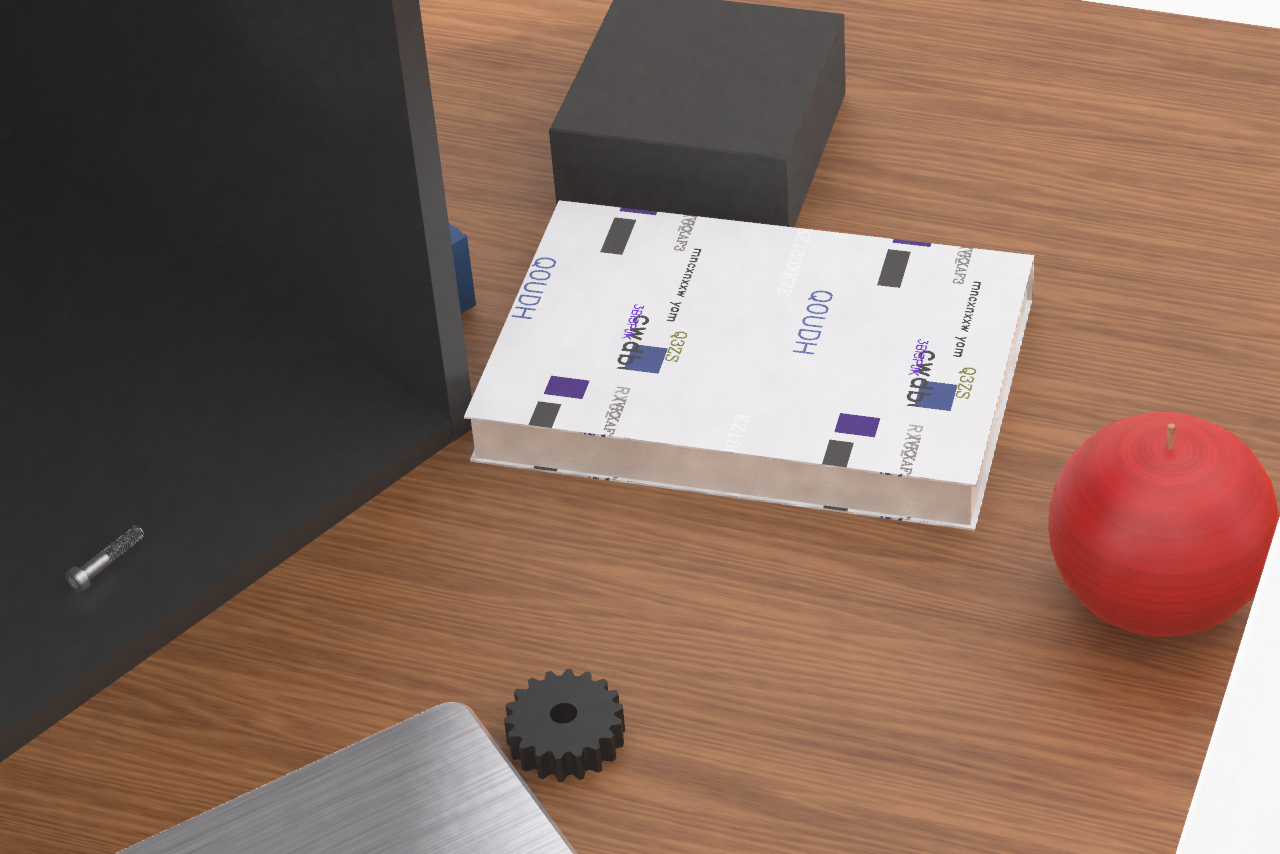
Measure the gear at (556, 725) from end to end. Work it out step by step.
True size ≈ 4.1 cm
Endpoints: (506, 732), (623, 718)
Apparent size = sqrt((623 - 506)^2 + (732 - 718)^2) = 118 px
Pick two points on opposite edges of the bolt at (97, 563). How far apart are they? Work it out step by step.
True size ≈ 3.5 cm
Endpoints: (70, 584), (142, 530)
Apparent size = sqrt((142 - 70)^2 + (584 - 530)^2) = 90 px
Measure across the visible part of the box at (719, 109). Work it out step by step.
True size ≈ 11.8 cm
Endpoints: (566, 96), (834, 120)
Apparent size = sqrt((834 - 566)^2 + (120 - 96)^2) = 269 px
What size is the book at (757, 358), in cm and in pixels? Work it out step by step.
True size ≈ 19.9 cm
Endpoints: (504, 324), (1008, 393)
Apparent size = sqrt((1008 - 504)^2 + (393 - 324)^2) = 509 px
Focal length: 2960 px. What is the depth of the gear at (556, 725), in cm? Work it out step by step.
Depth = focal length * true size / apparent size = 2960 * 4.1 / 118 = 102.8 cm
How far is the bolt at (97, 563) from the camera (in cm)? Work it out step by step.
Depth = focal length * true size / apparent size = 2960 * 3.5 / 90 = 115.1 cm
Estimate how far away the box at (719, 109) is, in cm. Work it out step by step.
Depth = focal length * true size / apparent size = 2960 * 11.8 / 269 = 129.8 cm
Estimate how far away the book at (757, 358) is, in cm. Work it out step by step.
Depth = focal length * true size / apparent size = 2960 * 19.9 / 509 = 115.7 cm
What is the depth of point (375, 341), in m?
1.159
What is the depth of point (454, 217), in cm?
125.9
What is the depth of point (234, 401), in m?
1.164
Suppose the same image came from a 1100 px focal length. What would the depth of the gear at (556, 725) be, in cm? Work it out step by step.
Depth = focal length * true size / apparent size = 1100 * 4.1 / 118 = 38.2 cm
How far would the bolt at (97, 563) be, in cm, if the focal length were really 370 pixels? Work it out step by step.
Depth = focal length * true size / apparent size = 370 * 3.5 / 90 = 14.4 cm
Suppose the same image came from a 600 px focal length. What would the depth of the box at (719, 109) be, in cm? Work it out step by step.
Depth = focal length * true size / apparent size = 600 * 11.8 / 269 = 26.3 cm
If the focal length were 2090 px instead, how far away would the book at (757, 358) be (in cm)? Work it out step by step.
Depth = focal length * true size / apparent size = 2090 * 19.9 / 509 = 81.7 cm
